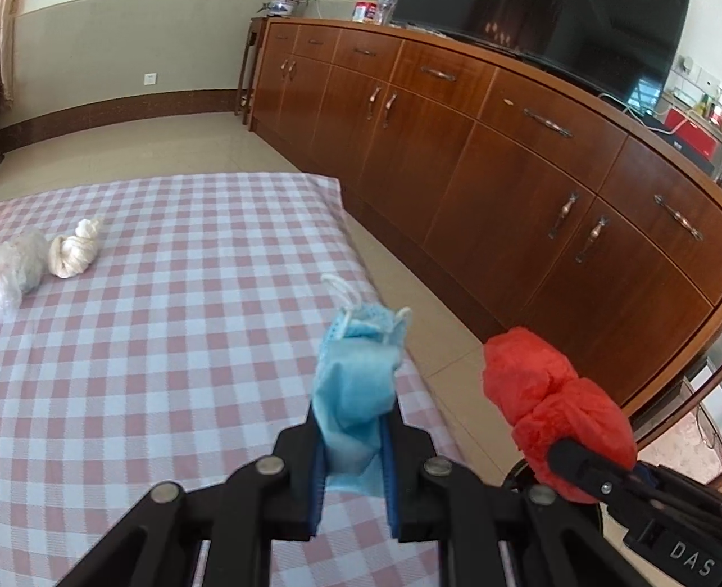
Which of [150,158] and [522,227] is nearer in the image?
[522,227]

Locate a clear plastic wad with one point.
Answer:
(6,274)

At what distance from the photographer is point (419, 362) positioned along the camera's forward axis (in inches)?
34.65

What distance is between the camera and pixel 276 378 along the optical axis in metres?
0.212

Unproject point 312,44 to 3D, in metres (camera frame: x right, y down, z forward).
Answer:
(-0.211, -1.149, 1.266)

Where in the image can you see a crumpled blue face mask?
[357,375]

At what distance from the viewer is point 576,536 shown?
0.159ft

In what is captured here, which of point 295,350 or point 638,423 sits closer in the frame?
point 295,350

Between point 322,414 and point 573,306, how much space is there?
0.844 m

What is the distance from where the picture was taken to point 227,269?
27.6 centimetres

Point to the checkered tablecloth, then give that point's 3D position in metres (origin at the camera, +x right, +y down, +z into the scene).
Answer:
(138, 380), at (-0.141, 0.054, 0.180)

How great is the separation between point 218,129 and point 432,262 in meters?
1.701

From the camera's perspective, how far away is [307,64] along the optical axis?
1.339 meters

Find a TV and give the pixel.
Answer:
(548, 9)

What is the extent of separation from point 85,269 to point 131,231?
0.069 metres

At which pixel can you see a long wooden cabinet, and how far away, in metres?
(475, 156), 0.859 metres

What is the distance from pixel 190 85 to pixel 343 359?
2671 millimetres

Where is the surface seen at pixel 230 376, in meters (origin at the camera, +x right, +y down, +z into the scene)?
(-0.084, 0.053, 0.203)

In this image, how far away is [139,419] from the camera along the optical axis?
16.2 cm

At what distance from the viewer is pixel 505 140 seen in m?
0.776

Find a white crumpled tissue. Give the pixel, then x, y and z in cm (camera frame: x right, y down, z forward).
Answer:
(76, 251), at (-23.8, -4.0, 21.4)

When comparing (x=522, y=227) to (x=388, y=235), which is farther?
(x=388, y=235)

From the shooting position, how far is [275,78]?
5.191 feet
